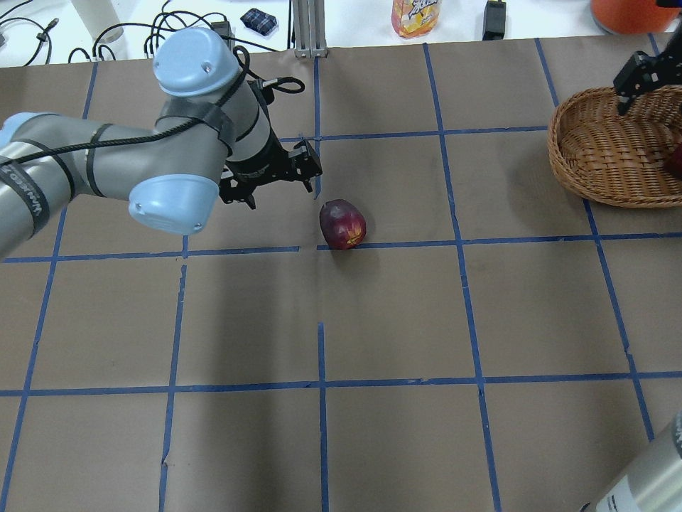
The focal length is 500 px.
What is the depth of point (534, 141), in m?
0.943
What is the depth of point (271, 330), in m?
0.827
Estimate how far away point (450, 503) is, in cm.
70.4
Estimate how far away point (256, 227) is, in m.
0.908
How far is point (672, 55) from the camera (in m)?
0.649
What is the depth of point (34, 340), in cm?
84.0
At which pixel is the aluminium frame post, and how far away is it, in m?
(309, 30), 1.001 m
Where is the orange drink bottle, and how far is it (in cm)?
(409, 19), 114.3 cm
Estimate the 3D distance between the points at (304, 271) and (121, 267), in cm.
33.1
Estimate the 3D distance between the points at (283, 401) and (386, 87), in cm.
66.1
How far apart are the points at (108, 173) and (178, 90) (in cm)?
10.3
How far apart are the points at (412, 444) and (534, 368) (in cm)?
22.8
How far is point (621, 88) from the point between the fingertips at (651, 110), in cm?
9.0
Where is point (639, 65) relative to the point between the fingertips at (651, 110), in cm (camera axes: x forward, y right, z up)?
-8.4, -7.5, 3.6
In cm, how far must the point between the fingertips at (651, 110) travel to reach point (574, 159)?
16.3
